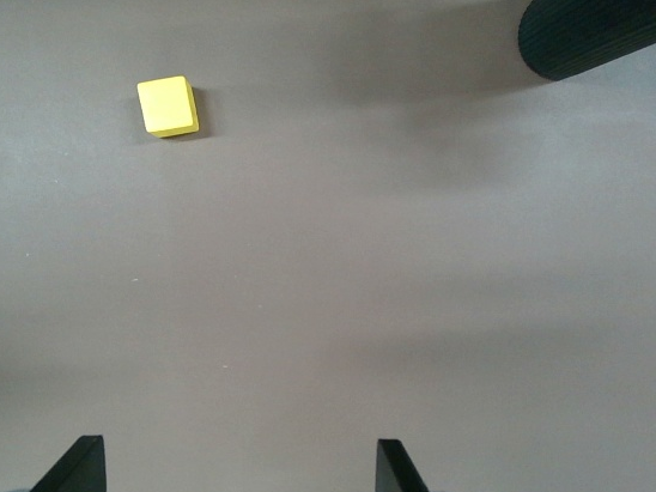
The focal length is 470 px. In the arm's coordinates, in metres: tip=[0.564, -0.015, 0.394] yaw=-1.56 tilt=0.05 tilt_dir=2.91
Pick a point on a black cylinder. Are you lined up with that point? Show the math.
Black cylinder: pixel (591, 30)
Where the gripper would land: (267, 279)
Gap right in the image ≈ 0.271 m
Gap up in the image ≈ 0.226 m
Image right, in the arm's axes = (cos(yaw), sin(yaw)) = (cos(-1.56), sin(-1.56)) = (0.011, -1.000)
Image up, in the arm's axes = (-sin(yaw), cos(yaw)) = (1.000, 0.011)
Move = gap right × image right + gap up × image up = 0.271 × (0.011, -1.000) + 0.226 × (1.000, 0.011) = (0.229, -0.269) m
Target = tip + move = (0.564, -0.015) + (0.229, -0.269) = (0.793, -0.284) m
Length of the move = √(0.229² + (-0.269)²) = 0.353 m
Lined up (within 0.02 m)? 0.353 ≥ 0.02, so no
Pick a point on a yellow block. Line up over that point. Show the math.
Yellow block: pixel (165, 105)
Where the gripper would land: (267, 279)
Gap right in the image ≈ -0.099 m
Gap up in the image ≈ 0.186 m
Image right, in the arm's axes = (cos(yaw), sin(yaw)) = (cos(-1.56), sin(-1.56)) = (0.011, -1.000)
Image up, in the arm's axes = (-sin(yaw), cos(yaw)) = (1.000, 0.011)
Move = gap right × image right + gap up × image up = -0.099 × (0.011, -1.000) + 0.186 × (1.000, 0.011) = (0.185, 0.101) m
Target = tip + move = (0.564, -0.015) + (0.185, 0.101) = (0.749, 0.086) m
Length of the move = √(0.185² + 0.101²) = 0.211 m
Lined up already (within 0.02 m)? 0.211 ≥ 0.02, so no
